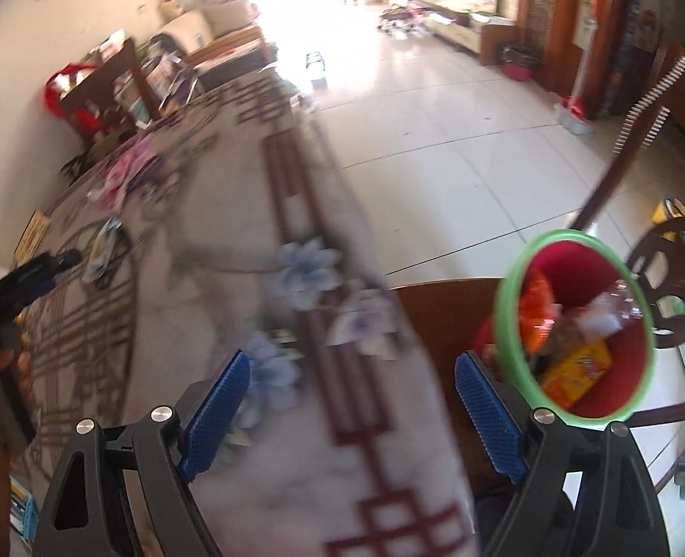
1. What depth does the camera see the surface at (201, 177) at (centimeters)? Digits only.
35
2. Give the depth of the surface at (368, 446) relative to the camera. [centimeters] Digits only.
18
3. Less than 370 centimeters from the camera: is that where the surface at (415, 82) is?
yes
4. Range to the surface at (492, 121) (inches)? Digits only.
54
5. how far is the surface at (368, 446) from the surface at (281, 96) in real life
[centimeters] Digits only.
47
